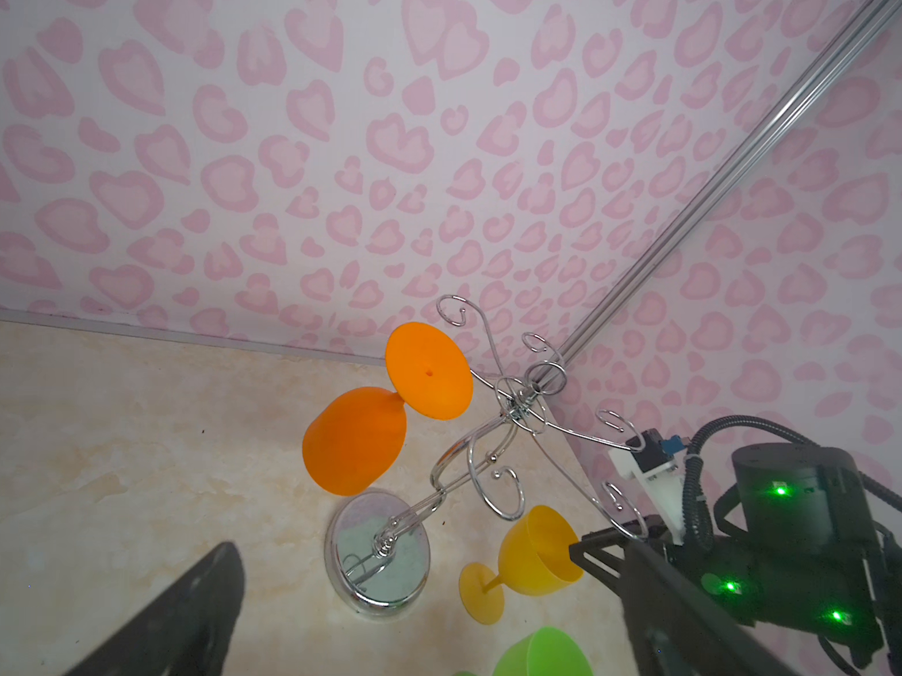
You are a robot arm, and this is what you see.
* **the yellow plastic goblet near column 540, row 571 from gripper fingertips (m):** 0.415
